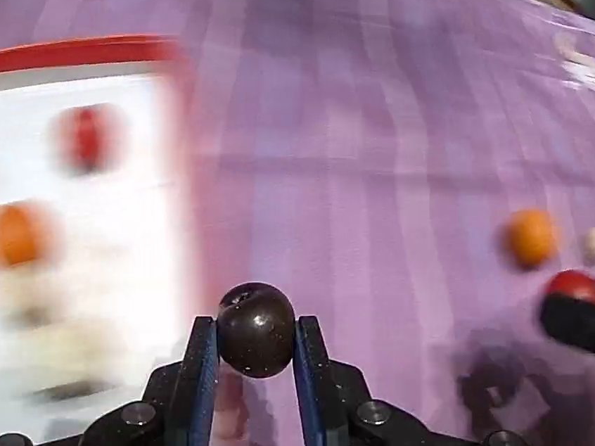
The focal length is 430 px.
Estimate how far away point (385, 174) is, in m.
0.25
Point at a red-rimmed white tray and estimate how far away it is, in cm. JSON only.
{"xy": [34, 57], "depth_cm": 23.9}
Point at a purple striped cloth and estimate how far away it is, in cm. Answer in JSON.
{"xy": [364, 96], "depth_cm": 28.6}
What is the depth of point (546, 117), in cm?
31.9
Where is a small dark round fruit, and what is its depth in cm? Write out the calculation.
Pixel: (257, 331)
Opposite edges: (256, 283), (256, 378)
Apparent size = 378 - 283 = 95 px
True size ≈ 2.9 cm
Distance = focal length × true size / apparent size = 430 × 2.9 / 95 = 13.1 cm
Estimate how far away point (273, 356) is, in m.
0.12
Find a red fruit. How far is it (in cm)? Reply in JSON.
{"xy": [86, 138], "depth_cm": 20.6}
